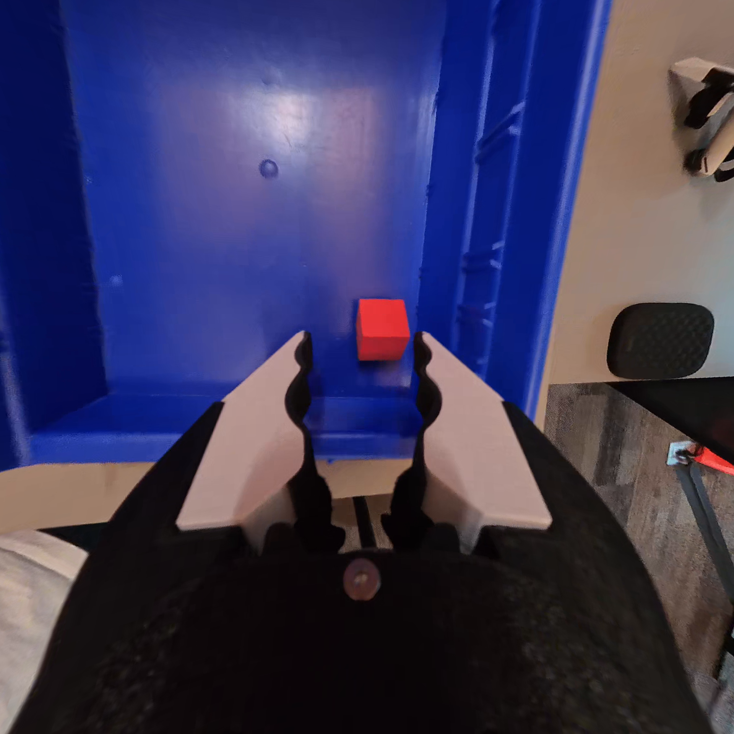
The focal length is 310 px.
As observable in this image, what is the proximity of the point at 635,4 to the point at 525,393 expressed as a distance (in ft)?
2.144

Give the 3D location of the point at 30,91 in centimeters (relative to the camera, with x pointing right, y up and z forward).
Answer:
(-14.1, 11.6, 12.9)

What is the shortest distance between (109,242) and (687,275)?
75.7cm

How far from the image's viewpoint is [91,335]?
0.548ft

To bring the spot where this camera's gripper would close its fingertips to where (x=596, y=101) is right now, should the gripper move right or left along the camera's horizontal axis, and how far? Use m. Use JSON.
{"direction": "right", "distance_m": 0.322}

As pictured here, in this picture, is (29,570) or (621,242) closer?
(29,570)

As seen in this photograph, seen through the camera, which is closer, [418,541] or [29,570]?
[418,541]

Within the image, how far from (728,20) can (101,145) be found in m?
0.797

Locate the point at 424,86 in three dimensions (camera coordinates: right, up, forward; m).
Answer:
(0.032, 0.154, 0.170)

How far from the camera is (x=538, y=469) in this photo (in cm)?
7.2

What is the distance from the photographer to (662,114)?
448 millimetres

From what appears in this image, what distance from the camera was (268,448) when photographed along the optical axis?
7.7 cm

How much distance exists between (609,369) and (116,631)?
0.661 m

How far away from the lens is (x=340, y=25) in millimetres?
158

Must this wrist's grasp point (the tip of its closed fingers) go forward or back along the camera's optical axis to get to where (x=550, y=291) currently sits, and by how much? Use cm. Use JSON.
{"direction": "back", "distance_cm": 5.1}

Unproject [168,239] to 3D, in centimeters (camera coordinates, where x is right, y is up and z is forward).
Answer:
(-10.9, 7.0, 16.9)

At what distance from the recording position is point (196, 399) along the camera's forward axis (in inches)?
7.31

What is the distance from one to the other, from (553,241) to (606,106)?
0.545 metres

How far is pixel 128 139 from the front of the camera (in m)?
0.156

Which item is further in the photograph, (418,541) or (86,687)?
(418,541)

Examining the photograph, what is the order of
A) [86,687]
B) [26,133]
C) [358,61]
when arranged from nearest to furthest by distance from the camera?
[86,687] < [26,133] < [358,61]

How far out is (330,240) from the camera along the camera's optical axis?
181mm

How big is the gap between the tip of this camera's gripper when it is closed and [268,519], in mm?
101

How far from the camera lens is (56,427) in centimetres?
14.3

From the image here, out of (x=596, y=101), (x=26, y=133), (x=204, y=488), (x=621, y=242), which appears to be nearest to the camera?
(x=204, y=488)

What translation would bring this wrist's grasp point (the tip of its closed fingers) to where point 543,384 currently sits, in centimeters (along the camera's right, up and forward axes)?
(13.7, -2.9, 8.5)

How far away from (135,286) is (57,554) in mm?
345
